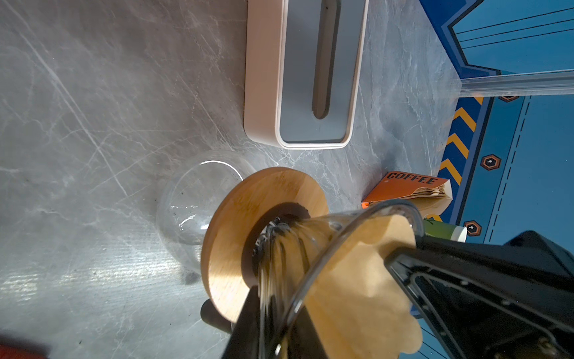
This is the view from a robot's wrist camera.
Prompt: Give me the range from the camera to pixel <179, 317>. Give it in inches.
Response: 9.8 inches

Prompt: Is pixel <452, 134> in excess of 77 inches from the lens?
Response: No

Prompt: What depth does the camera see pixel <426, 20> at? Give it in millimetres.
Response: 485 millimetres

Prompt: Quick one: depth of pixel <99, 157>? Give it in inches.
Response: 6.7 inches

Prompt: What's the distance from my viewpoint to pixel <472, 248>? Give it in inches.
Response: 5.1 inches

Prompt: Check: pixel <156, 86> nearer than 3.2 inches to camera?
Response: No

